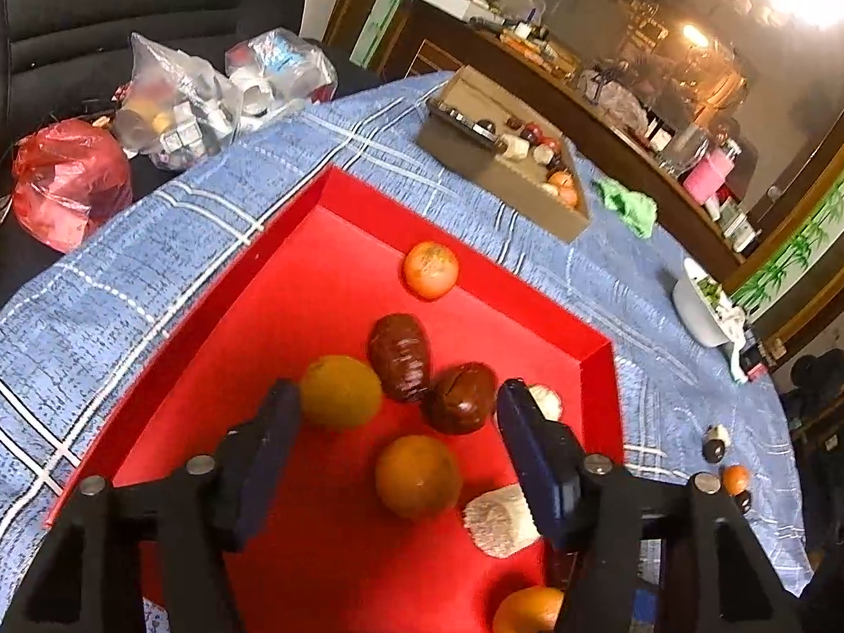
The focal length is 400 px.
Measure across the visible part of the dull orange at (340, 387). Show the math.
Physical size ≈ 3.2 cm
Edges: (335, 354), (347, 430)
Size in pixels = √((347 - 335)² + (430 - 354)²) = 77 px
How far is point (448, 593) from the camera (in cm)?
13.1
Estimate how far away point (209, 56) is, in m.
0.772
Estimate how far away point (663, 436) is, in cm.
25.5
